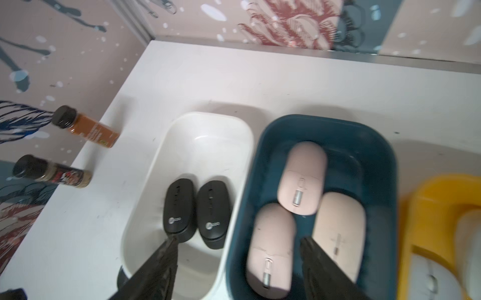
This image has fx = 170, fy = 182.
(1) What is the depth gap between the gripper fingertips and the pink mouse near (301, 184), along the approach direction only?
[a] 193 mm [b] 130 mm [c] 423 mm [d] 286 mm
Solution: b
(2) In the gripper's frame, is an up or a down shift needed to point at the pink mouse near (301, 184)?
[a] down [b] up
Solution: a
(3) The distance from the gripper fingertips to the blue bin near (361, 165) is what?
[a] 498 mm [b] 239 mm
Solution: b
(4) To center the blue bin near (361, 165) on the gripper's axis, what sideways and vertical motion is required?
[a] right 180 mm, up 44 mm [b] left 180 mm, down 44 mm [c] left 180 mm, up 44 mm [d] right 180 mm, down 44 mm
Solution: d
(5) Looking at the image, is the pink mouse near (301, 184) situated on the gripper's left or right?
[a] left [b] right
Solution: b
